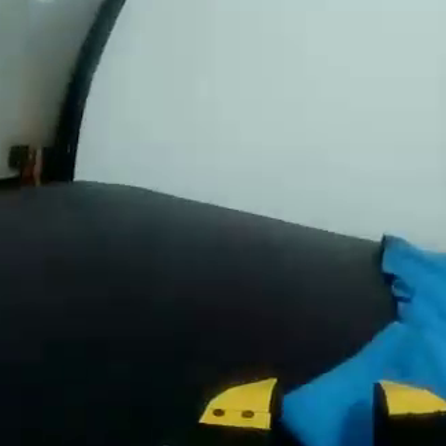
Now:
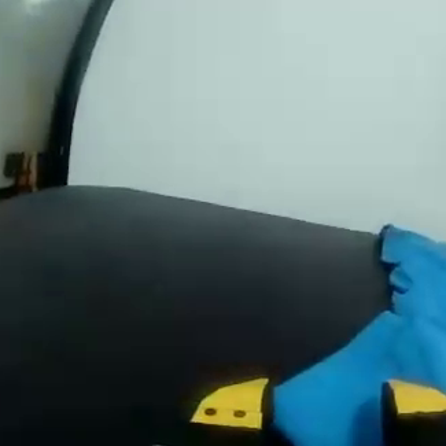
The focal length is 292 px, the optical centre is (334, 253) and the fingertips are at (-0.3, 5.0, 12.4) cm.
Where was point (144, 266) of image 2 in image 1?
[152, 267]
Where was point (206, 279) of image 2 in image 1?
[214, 282]
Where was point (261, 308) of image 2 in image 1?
[269, 314]
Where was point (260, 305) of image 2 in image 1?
[268, 311]
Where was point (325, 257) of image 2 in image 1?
[327, 263]
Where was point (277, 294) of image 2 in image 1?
[284, 300]
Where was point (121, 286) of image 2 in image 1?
[129, 286]
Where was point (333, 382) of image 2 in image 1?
[344, 390]
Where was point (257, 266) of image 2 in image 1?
[262, 271]
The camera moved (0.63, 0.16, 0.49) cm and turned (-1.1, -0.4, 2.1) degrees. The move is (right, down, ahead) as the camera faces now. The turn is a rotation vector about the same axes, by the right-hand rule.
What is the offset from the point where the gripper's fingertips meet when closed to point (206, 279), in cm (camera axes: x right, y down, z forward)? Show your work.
Same point in image 1: (214, 282)
Lens distortion: too large to triangulate
Estimated depth ≈ 22.2 cm
Right of the camera ≈ -10.5 cm
Down from the camera ≈ 2.1 cm
From the fingertips = (right, down, depth) − fingertips = (-10.5, 2.1, 22.2) − (-0.3, 5.0, 12.4) = (-10.2, -2.9, 9.8) cm
Between the fingers? no
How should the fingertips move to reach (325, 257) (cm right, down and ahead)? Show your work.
Same point in image 1: (327, 263)
Lens distortion: small
Corrected for the turn = (327, 263) rotated by (1.1, 0.4, -2.1) degrees = (329, 258)
Disparity in x = 329 − 325 = 4 px, too small to triangulate
Estimated depth ≈ 36.3 cm
Right of the camera = (x − centre x) × depth / focal length = (325 − 334) × 36.3 / 292 = -1.1 cm
Down from the camera = (y − centre y) × depth / focal length = (257 − 253) × 36.3 / 292 = 0.5 cm
From the fingertips = (right, down, depth) − fingertips = (-1.1, 0.5, 36.3) − (-0.3, 5.0, 12.4) = (-0.8, -4.5, 23.9) cm
Between the fingers? no
